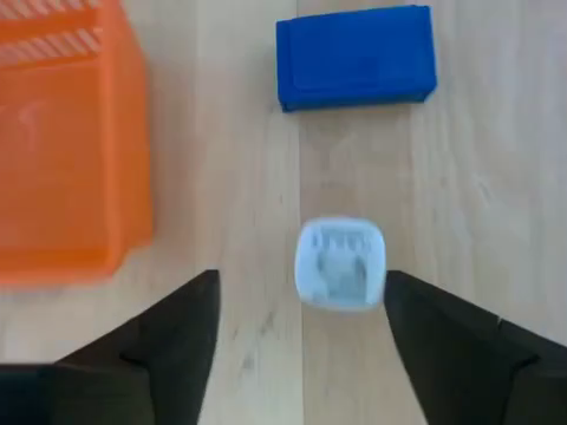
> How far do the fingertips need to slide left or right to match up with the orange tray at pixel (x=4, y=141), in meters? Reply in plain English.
The side-to-side move that centers the gripper on the orange tray at pixel (x=4, y=141) is 0.136m left.
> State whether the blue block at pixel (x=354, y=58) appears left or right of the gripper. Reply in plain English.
With respect to the fingers, the blue block at pixel (x=354, y=58) is located on the right.
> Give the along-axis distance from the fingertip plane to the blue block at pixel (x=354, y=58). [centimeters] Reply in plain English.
Along where the gripper points, the separation between its tips and the blue block at pixel (x=354, y=58) is 6.3cm.
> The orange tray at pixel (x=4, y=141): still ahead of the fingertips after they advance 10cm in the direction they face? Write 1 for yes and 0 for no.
0
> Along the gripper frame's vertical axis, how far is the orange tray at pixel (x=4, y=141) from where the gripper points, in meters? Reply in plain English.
The up/down offset of the orange tray at pixel (x=4, y=141) from the tool axis, in the gripper's frame, is 0.028m up.
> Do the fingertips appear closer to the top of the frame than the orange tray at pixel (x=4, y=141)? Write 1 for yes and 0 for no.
0.
